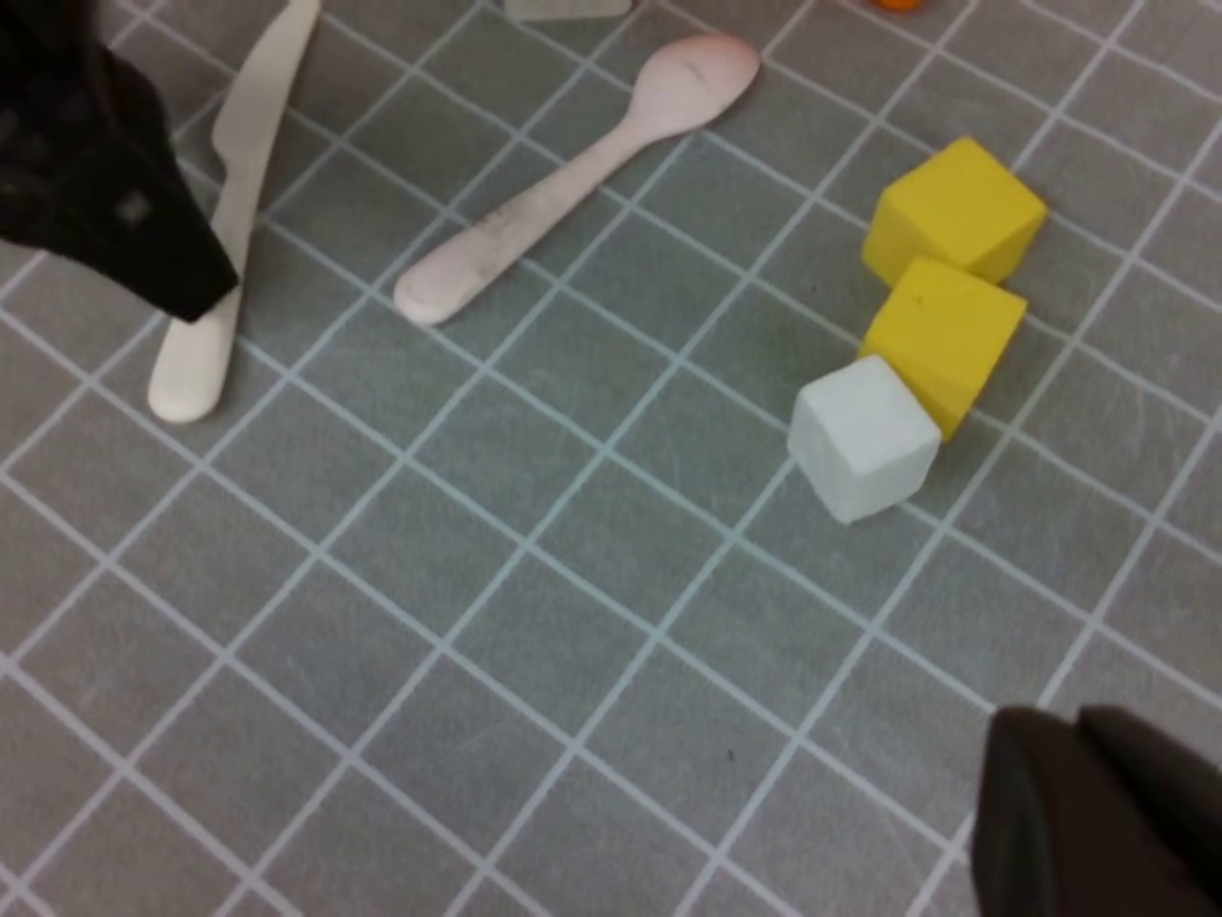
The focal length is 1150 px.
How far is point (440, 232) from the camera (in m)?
0.395
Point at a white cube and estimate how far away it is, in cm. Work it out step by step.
Pixel: (863, 438)
Edge pixels: (806, 474), (917, 403)
Span in pixels = √((917 − 806)² + (474 − 403)²) = 132 px
Real span ≈ 4.0 cm
Depth = focal length × real span ÷ span in pixels = 1150 × 4.0 ÷ 132 = 34.8 cm
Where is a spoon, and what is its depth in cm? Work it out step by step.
Pixel: (697, 75)
Edge pixels: (395, 304), (743, 42)
Span in pixels = √((743 − 395)² + (304 − 42)²) = 436 px
Real span ≈ 15.9 cm
Depth = focal length × real span ÷ span in pixels = 1150 × 15.9 ÷ 436 = 41.9 cm
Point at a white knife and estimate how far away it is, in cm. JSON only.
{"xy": [193, 362], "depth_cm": 37.0}
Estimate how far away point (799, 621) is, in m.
0.346
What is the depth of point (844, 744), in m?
0.333
